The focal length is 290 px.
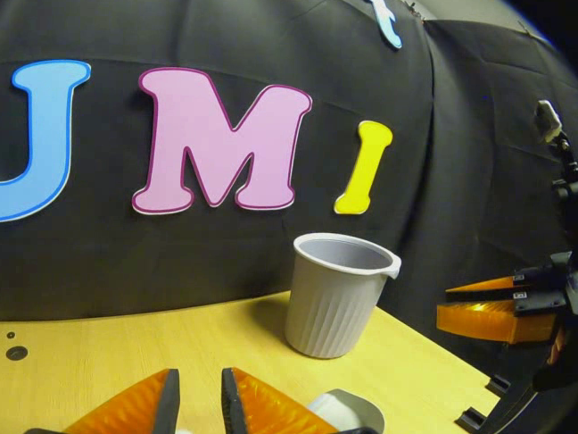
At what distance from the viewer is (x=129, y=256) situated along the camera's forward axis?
42.3cm

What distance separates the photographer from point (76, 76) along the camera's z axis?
267mm

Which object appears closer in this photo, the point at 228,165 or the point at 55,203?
the point at 55,203

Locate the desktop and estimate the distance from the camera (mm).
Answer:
[123,345], 443 mm

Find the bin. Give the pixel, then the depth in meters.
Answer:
(337, 296), 0.478 meters

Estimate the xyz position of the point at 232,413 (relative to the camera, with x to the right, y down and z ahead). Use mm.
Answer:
(-15, 87, 86)

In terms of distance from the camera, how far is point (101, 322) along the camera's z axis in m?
0.478

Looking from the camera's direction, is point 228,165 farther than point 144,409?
Yes

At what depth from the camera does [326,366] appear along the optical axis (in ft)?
1.724

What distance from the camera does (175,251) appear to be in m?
0.473

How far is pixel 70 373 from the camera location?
32.0 cm

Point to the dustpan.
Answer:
(348, 412)

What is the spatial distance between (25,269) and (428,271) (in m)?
0.931

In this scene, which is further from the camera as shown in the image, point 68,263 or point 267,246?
point 267,246

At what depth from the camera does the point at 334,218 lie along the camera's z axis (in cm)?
68.0

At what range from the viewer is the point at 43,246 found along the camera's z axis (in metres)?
0.322

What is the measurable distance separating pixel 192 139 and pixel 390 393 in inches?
26.28

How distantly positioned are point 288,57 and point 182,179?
32.9 centimetres

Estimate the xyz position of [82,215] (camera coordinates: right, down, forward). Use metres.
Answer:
(-0.308, -0.009, 0.350)

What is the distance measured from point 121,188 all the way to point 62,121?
151 mm
